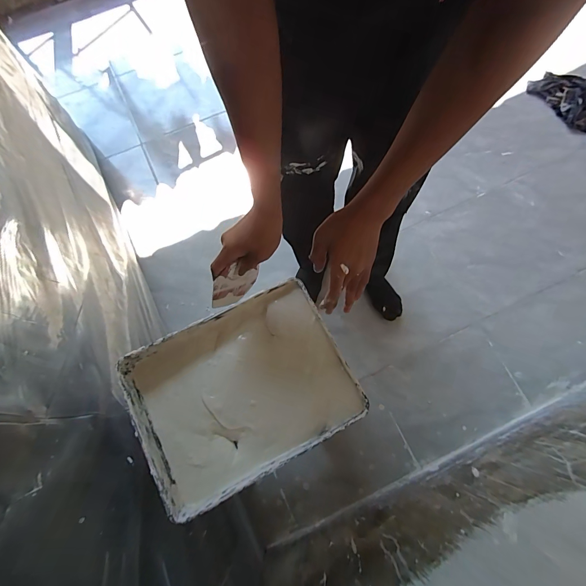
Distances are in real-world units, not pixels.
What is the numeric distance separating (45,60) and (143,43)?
1.366ft

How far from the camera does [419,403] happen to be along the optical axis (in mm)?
1004

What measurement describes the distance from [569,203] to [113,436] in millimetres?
1566

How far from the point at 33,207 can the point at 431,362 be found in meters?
1.118

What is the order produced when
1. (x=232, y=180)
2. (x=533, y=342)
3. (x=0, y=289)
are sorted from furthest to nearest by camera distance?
1. (x=232, y=180)
2. (x=533, y=342)
3. (x=0, y=289)

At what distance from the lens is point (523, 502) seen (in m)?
0.591

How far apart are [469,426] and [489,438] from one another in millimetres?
58

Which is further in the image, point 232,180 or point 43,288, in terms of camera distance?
point 232,180

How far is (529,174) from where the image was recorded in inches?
45.81

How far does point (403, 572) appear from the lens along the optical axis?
565 mm

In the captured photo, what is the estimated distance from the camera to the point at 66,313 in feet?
1.862

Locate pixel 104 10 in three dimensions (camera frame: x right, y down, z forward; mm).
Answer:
(-837, -1254, 1425)

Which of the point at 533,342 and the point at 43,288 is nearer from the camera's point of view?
the point at 43,288

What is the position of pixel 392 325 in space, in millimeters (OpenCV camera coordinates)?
(326, 108, 1053)

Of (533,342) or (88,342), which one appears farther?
(533,342)

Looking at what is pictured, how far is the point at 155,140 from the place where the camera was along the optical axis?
4.189 feet

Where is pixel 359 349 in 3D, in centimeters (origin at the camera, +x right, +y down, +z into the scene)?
(21.0, 18.0, 102.0)

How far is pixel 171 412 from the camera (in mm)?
567

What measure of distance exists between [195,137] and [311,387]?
115.7 centimetres

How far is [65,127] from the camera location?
3.344ft

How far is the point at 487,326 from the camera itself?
3.446ft

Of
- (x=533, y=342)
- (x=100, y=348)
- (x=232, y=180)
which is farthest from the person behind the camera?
(x=232, y=180)

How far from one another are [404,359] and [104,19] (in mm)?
1906
